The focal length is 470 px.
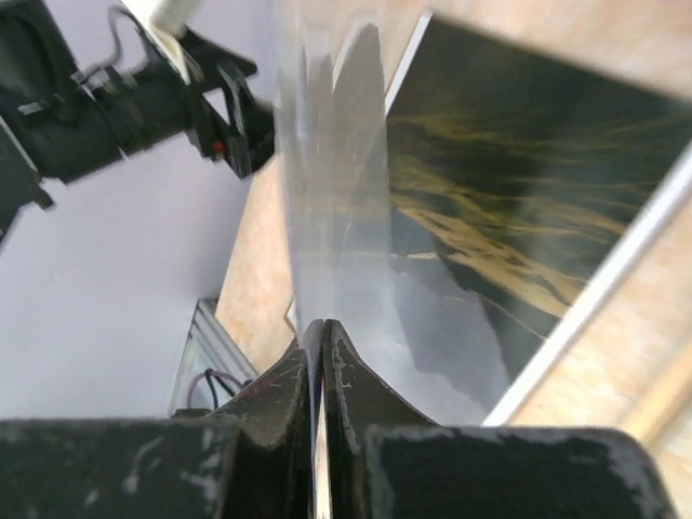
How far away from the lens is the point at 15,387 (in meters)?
0.704

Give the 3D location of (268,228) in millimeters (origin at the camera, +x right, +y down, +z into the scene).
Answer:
(-113, -45, 680)

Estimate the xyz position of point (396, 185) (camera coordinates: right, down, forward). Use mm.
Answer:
(53, -78, 497)

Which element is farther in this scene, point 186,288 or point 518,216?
point 186,288

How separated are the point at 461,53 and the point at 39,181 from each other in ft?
1.220

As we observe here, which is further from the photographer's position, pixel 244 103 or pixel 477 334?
pixel 477 334

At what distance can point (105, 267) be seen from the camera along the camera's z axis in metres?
0.706

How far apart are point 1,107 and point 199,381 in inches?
24.22

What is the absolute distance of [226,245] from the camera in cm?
81.9

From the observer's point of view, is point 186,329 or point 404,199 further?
point 186,329

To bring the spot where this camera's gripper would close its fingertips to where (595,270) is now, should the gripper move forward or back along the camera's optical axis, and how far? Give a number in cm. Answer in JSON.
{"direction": "forward", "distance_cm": 20.0}

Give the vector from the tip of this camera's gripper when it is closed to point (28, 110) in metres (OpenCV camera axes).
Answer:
(-0.201, -0.119, 0.150)

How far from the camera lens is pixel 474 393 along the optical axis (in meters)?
0.417

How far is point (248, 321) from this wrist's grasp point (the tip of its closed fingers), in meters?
0.582

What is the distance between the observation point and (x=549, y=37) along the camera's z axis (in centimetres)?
38.5

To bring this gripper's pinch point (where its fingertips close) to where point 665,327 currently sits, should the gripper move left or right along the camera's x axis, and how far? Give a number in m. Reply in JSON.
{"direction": "right", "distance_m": 0.223}

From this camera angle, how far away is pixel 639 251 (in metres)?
0.329

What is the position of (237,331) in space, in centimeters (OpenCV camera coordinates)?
(-17.2, 11.3, 73.3)

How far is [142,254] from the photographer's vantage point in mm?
733

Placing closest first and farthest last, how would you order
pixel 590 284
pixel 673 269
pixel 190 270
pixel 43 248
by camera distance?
1. pixel 673 269
2. pixel 590 284
3. pixel 43 248
4. pixel 190 270

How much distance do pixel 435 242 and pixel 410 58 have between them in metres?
0.198

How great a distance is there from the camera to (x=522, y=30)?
1.318 ft

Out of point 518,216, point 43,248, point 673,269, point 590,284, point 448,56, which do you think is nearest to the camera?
point 673,269

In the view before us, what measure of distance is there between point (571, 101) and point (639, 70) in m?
0.047

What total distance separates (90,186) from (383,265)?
17.10 inches

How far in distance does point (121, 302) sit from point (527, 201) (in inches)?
25.12

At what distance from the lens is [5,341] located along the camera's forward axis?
664mm
